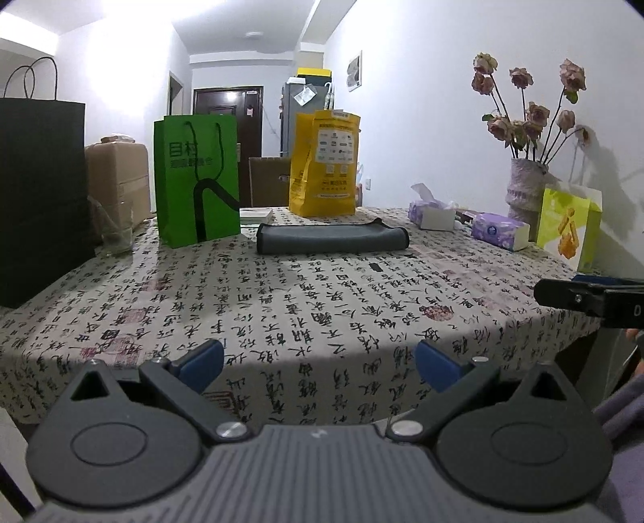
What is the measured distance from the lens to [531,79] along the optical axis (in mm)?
501

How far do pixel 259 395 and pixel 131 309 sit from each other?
20.6 cm

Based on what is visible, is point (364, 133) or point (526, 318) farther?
point (364, 133)

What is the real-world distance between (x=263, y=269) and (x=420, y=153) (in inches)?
54.71

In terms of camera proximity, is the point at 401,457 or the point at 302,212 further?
the point at 302,212

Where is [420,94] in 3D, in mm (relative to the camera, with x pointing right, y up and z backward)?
(565, 981, -1431)

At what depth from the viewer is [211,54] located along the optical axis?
3.767m

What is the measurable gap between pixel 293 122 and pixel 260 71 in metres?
2.053

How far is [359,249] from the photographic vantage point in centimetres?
57.1

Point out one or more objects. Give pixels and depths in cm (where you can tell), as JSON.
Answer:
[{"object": "grey towel", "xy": [332, 239], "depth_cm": 55.7}, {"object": "glass", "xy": [114, 237]}, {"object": "lime bag", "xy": [568, 229], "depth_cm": 55.0}, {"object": "green paper bag", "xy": [197, 179], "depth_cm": 56.5}, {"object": "yellow bag", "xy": [324, 163], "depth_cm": 80.2}, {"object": "black bag", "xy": [40, 197]}]

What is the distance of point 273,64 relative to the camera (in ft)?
13.779

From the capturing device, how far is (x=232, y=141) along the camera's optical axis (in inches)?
23.55

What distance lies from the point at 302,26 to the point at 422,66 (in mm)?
2788

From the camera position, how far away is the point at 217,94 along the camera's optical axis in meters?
4.275

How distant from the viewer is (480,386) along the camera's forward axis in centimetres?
7.3

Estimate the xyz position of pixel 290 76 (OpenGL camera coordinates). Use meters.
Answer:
(-0.503, 3.199, -4.265)

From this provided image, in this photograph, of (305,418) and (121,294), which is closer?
(305,418)

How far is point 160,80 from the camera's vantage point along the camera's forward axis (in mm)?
2613
